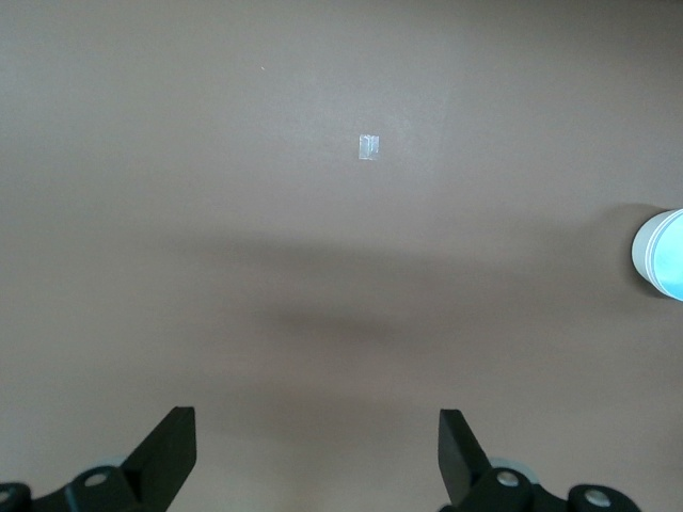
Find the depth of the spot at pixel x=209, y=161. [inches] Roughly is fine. approx. 21 inches
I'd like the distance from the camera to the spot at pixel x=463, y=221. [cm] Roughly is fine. approx. 54 centimetres
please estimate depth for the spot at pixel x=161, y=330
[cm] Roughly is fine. approx. 58 centimetres
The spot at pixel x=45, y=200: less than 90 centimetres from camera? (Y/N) Y
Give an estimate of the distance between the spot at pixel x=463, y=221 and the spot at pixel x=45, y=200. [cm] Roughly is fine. approx. 55 centimetres
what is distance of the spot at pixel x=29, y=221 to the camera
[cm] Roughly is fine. approx. 54 centimetres
